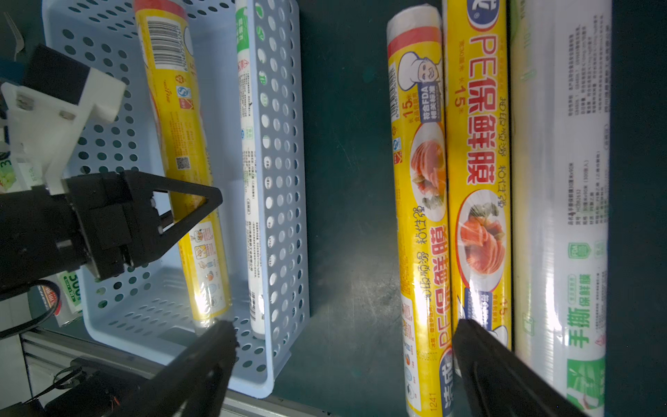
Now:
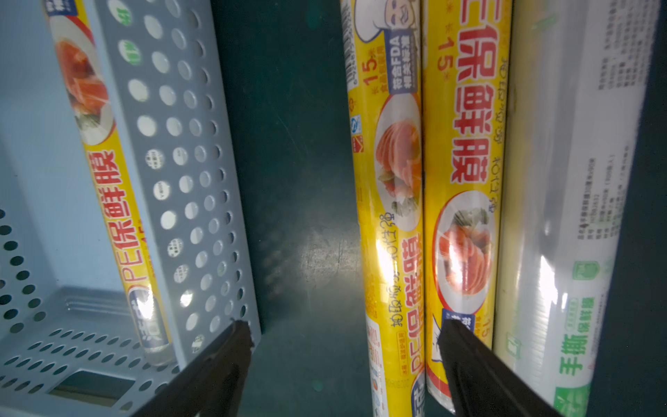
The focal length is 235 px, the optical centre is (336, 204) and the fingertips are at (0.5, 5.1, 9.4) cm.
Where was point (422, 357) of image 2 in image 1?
[449, 334]
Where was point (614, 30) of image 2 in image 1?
[573, 78]
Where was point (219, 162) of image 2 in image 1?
[296, 171]
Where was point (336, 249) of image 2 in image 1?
[377, 244]
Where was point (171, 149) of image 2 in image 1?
[274, 158]
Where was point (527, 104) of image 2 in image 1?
[522, 127]
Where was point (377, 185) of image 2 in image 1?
[412, 186]
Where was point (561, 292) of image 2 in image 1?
[560, 270]
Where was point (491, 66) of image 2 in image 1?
[492, 103]
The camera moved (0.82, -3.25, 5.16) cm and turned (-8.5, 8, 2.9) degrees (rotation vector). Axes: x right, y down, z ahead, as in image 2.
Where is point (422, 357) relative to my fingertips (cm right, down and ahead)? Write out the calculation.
Same point in image 1: (449, 334)
Lens distortion: small
Corrected for the turn = (449, 334) rotated by (8.5, -8, -2.9) degrees = (410, 282)
Shift in y = 282 - 357 = -75 px
Pixels from centre = 282 - 204 = 78 px
Depth = (focal length × move down - pixels from centre × move ahead) / shift = (235 × (-3.25) - 78 × 5.16) / (-75) = (-763.75 - 402.48) / (-75) = -1166.23 / (-75) = 15.5 cm
Right of the camera ≈ 5.7 cm
Down from the camera ≈ 9.4 cm
Offset = (right, down, depth) - fingertips = (5.7, 9.4, 15.5) - (0.5, 5.1, 9.4) = (5.2, 4.3, 6.1) cm
Between the fingers? no
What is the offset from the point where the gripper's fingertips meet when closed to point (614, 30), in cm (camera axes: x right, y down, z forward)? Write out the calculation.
Same point in image 1: (573, 78)
Lens distortion: small
Corrected for the turn = (573, 78) rotated by (8.5, -8, -2.9) degrees = (525, 37)
Shift in x = 525 - 614 = -89 px
Pixels from centre = 525 - 336 = 189 px
Depth = (focal length × move right - pixels from centre × move ahead) / shift = (235 × 0.82 - 189 × 5.16) / (-89) = (192.7 - 975.24) / (-89) = -782.54 / (-89) = 8.8 cm
Right of the camera ≈ 10.5 cm
Down from the camera ≈ -6.1 cm
Offset = (right, down, depth) - fingertips = (10.5, -6.1, 8.8) - (0.5, 5.1, 9.4) = (10.0, -11.2, -0.6) cm
Between the fingers? no
